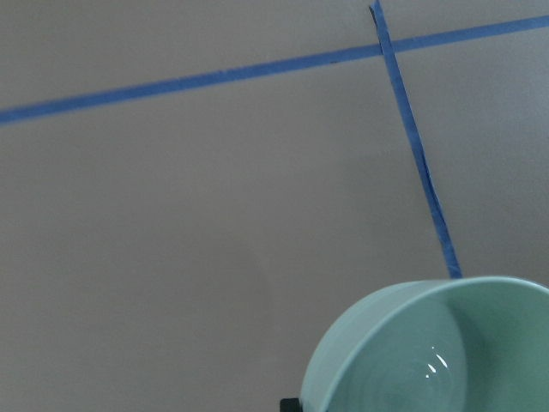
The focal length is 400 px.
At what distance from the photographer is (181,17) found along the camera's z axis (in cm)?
29.8

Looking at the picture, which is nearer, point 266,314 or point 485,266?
point 266,314

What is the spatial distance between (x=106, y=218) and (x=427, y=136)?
249 mm

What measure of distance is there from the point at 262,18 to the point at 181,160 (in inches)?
5.02

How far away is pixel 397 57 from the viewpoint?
321mm

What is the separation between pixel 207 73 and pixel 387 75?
0.141 meters

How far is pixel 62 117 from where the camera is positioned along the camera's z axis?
278 mm

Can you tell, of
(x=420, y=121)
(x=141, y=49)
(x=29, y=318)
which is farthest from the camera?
(x=420, y=121)

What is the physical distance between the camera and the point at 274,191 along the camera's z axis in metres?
0.293

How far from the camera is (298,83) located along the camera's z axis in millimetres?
306

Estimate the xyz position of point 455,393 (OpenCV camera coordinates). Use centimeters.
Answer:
(8.8, 9.1, 19.5)

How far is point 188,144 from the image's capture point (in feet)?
0.946

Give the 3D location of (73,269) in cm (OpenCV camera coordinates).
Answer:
(-13.5, 4.1, 26.8)

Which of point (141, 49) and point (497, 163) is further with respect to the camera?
point (497, 163)

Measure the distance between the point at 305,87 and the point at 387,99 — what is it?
0.216 feet

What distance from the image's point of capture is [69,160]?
275 mm

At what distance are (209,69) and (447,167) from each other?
199 millimetres

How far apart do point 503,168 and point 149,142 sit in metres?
0.277

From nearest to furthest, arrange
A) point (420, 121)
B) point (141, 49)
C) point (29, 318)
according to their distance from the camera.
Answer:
point (29, 318), point (141, 49), point (420, 121)

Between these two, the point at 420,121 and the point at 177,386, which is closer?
the point at 177,386

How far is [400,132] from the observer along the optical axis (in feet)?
1.029

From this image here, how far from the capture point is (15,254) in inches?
10.38

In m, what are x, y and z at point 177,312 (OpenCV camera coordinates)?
(-0.067, 0.071, 0.274)
